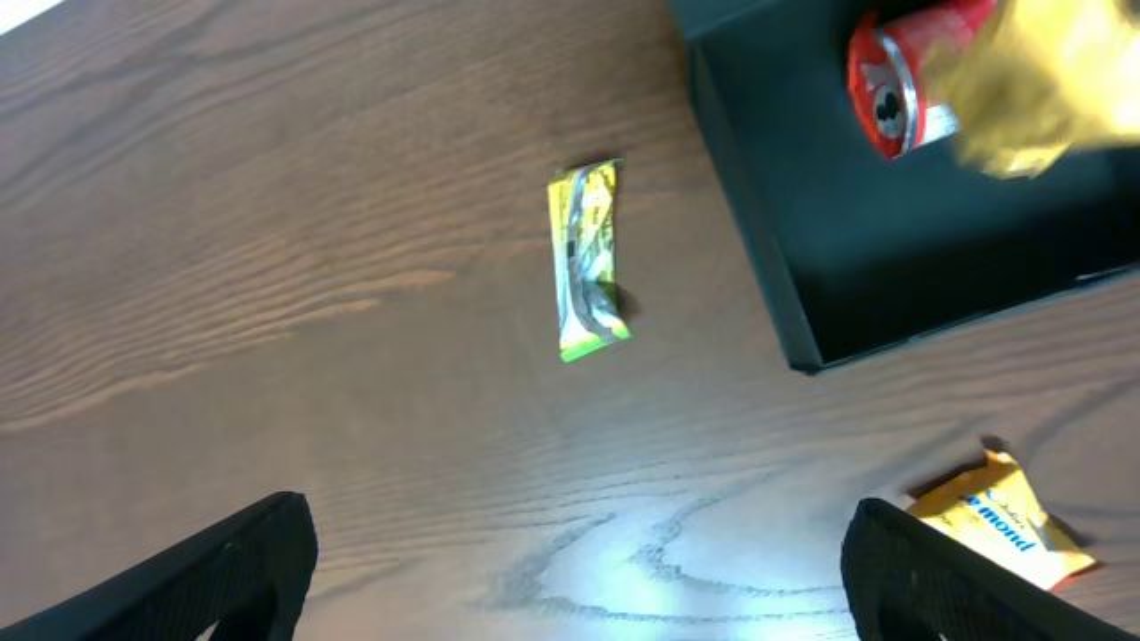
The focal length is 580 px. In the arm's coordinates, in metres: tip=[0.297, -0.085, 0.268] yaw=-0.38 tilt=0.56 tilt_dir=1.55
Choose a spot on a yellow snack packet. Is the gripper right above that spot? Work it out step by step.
Yellow snack packet: at (984, 510)
Going straight down, the gripper lands at: (665, 405)
Error right in the picture ≈ 0.168 m
Error up in the picture ≈ -0.048 m
Picture right, in the arm's axes = (cos(yaw), sin(yaw)) = (cos(-0.38), sin(-0.38)) = (0.929, -0.371)
Picture up, in the arm's axes = (-sin(yaw), cos(yaw)) = (0.371, 0.929)
Move = error right × picture right + error up × picture up = 0.168 × (0.929, -0.371) + (-0.048) × (0.371, 0.929) = (0.138, -0.107) m
New position = tip + move = (0.297, -0.085) + (0.138, -0.107) = (0.435, -0.192) m
Distance to move = √(0.138² + (-0.107)²) = 0.175 m
Lined up (within 0.02 m)? 0.175 ≥ 0.02, so no
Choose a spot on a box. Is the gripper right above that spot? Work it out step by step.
Box: at (903, 246)
Going straight down, the gripper lands at: (665, 405)
Error right in the picture ≈ 0.139 m
Error up in the picture ≈ 0.096 m
Picture right, in the arm's axes = (cos(yaw), sin(yaw)) = (cos(-0.38), sin(-0.38)) = (0.929, -0.371)
Picture up, in the arm's axes = (-sin(yaw), cos(yaw)) = (0.371, 0.929)
Move = error right × picture right + error up × picture up = 0.139 × (0.929, -0.371) + 0.096 × (0.371, 0.929) = (0.165, 0.038) m
New position = tip + move = (0.297, -0.085) + (0.165, 0.038) = (0.462, -0.047) m
Distance to move = √(0.165² + 0.038²) = 0.169 m
Lined up (within 0.02 m)? 0.169 ≥ 0.02, so no
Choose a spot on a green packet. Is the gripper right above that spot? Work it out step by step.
Green packet: at (583, 187)
Going straight down, the gripper lands at: (665, 405)
Error right in the picture ≈ -0.048 m
Error up in the picture ≈ 0.133 m
Picture right, in the arm's axes = (cos(yaw), sin(yaw)) = (cos(-0.38), sin(-0.38)) = (0.929, -0.371)
Picture up, in the arm's axes = (-sin(yaw), cos(yaw)) = (0.371, 0.929)
Move = error right × picture right + error up × picture up = -0.048 × (0.929, -0.371) + 0.133 × (0.371, 0.929) = (0.005, 0.141) m
New position = tip + move = (0.297, -0.085) + (0.005, 0.141) = (0.302, 0.056) m
Distance to move = √(0.005² + 0.141²) = 0.141 m
Lined up (within 0.02 m)? 0.141 ≥ 0.02, so no
